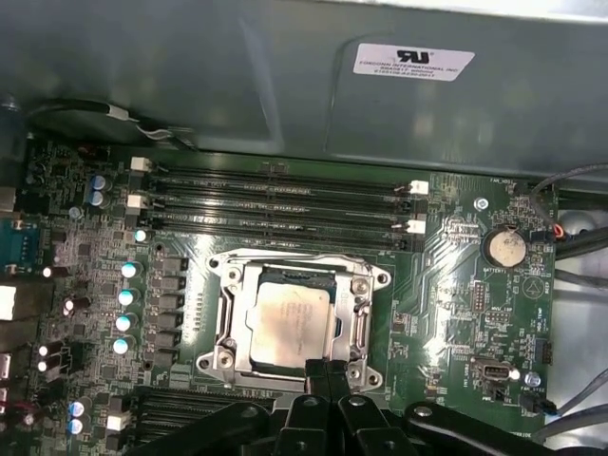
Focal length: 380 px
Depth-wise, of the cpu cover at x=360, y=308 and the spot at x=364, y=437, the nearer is the spot at x=364, y=437.
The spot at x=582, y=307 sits 222 millimeters from the camera.
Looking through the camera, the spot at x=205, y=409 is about 205 millimeters away.
